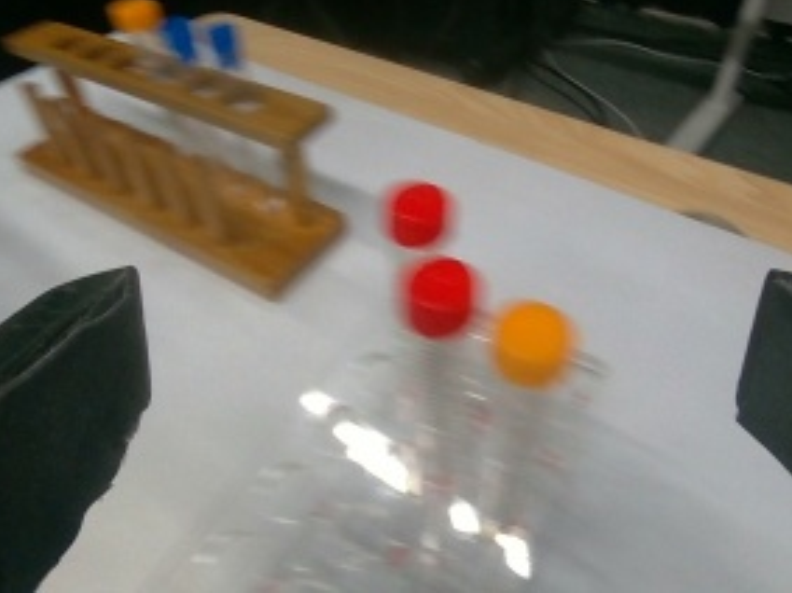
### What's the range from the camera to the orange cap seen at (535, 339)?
14.9 centimetres

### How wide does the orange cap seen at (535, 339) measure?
2.0 centimetres

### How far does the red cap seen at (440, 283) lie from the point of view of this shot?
15.6 centimetres

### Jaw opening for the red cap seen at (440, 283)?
1.7 centimetres

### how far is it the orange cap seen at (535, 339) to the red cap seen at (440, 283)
2.7 centimetres

